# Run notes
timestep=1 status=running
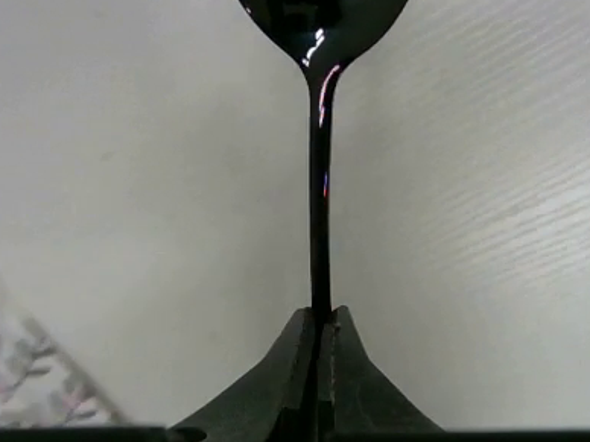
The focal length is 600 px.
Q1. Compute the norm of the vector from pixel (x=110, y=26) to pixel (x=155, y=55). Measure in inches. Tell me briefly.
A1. Just about 0.6 inches.

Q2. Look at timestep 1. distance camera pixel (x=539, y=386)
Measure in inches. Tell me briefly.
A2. Around 8.4 inches.

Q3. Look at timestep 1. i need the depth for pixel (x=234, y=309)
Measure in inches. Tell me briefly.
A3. Roughly 8.4 inches.

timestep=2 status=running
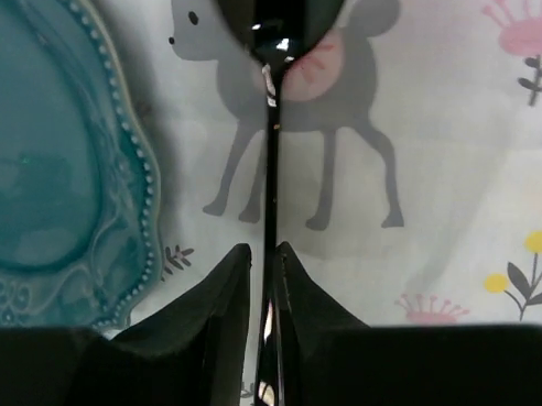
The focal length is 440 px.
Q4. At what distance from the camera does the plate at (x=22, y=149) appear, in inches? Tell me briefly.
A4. About 6.9 inches.

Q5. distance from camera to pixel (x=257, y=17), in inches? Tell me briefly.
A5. Around 4.9 inches.

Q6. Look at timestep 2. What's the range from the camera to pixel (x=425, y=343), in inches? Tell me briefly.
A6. Somewhere near 1.3 inches.

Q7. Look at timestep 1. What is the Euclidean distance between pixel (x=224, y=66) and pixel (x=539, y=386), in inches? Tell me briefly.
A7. About 6.2 inches, straight-line.

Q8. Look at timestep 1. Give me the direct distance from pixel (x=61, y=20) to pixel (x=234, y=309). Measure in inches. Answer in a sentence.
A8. It's about 4.2 inches.

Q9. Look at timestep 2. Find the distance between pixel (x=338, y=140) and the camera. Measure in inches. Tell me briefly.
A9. Around 5.3 inches.

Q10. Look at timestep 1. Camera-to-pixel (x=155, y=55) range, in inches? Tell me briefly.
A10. About 7.3 inches from the camera.

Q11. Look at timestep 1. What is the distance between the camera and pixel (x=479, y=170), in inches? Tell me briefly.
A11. About 7.3 inches from the camera.

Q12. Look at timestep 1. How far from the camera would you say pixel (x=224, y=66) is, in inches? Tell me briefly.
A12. 7.2 inches, roughly.

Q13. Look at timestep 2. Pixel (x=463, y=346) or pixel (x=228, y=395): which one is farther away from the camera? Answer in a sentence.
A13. I think pixel (x=228, y=395).

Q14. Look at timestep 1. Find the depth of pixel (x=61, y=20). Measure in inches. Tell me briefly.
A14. Depth: 7.3 inches.

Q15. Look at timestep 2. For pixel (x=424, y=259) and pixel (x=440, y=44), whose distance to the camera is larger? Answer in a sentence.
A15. The farther one is pixel (x=424, y=259).

